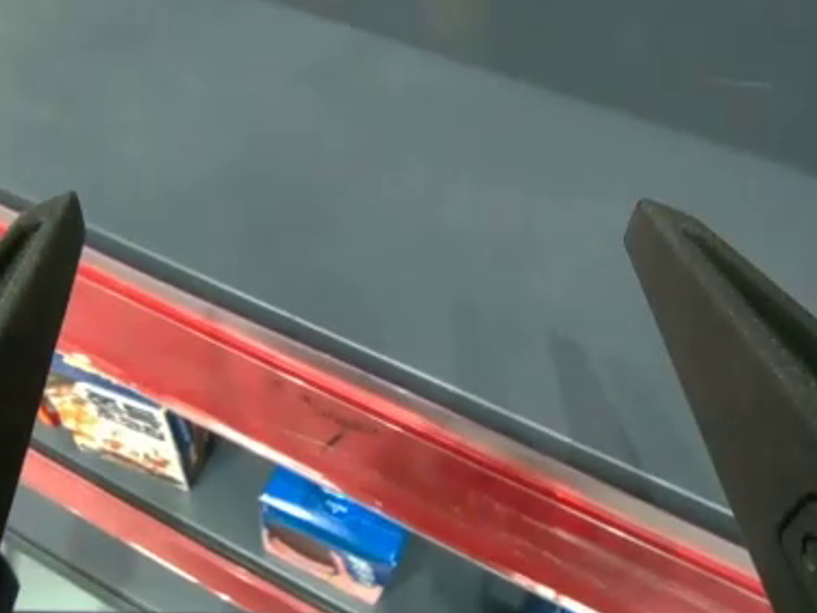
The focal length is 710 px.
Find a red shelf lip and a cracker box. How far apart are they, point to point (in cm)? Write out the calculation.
Red shelf lip: pixel (522, 514), depth ≈ 19.2 cm
Cracker box: pixel (324, 533), depth ≈ 45.9 cm
Gap across the image ≈ 12.6 cm
Depth gap = 45.9 - 19.2 = 26.7 cm
Total distance = √(gap across the image² + depth gap²) = √(12.6² + 26.7²) = 29.5 cm
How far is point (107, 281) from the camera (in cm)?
21.7
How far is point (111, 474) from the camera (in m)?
0.586
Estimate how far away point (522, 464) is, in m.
0.180
